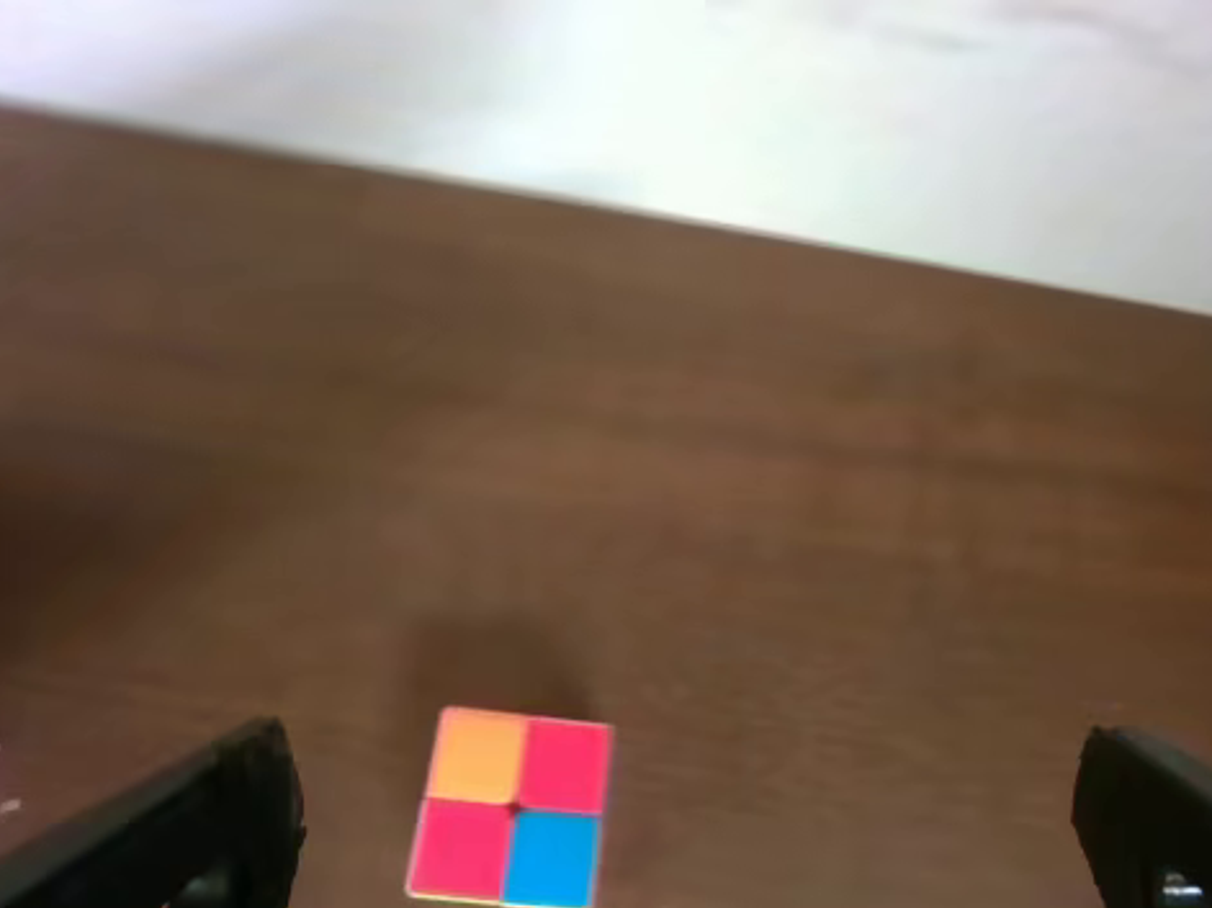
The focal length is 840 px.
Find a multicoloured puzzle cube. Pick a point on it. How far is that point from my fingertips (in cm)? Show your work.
Where the fingertips would meet: pixel (695, 766), depth: about 9.5 cm
Multicoloured puzzle cube: pixel (508, 837), depth: about 22.5 cm
Forward = object depth - fingertip depth = 22.5 - 9.5 = 13.0 cm
Right of the fingertips: about -5.1 cm
Down from the fingertips: about 6.8 cm
Straight-line distance = sqrt(forward^2 + right^2 + down^2) = sqrt(13.0^2 + (-5.1)^2 + 6.8^2) = 15.5 cm
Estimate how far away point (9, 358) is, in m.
0.317
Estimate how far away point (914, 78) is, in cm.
30.6
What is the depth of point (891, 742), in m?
0.299
